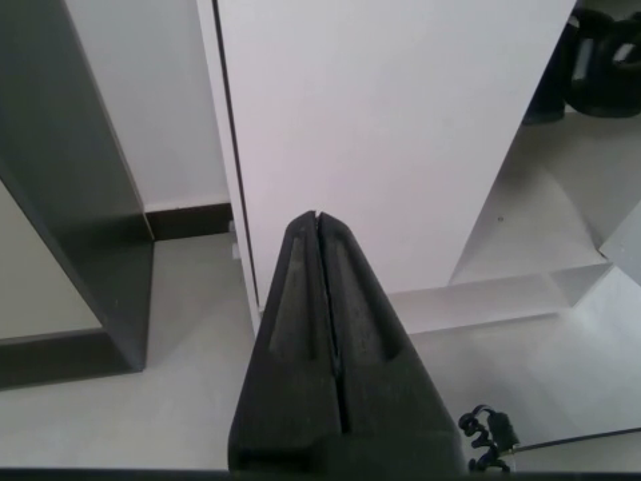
What's the camera's distance to the spot at pixel 390,84 in millimetres? No need to be exact. 229
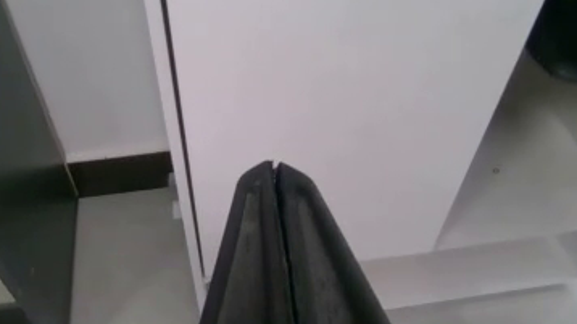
What's the camera's distance to the spot at pixel 50,234 in millimetres? No need to be exact. 427
